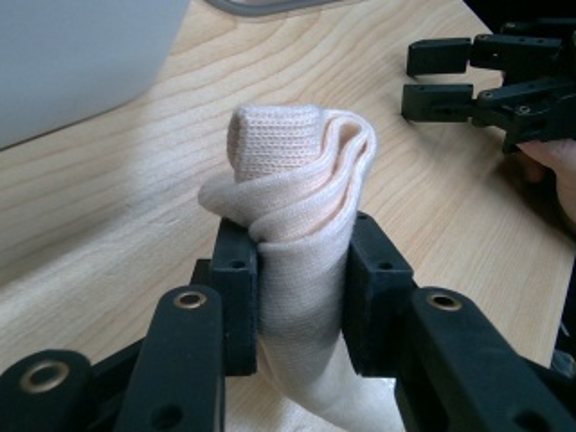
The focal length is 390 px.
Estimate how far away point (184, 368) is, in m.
0.05
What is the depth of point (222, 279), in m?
0.07
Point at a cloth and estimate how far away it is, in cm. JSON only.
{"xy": [301, 148], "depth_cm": 8.3}
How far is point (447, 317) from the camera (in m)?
0.06
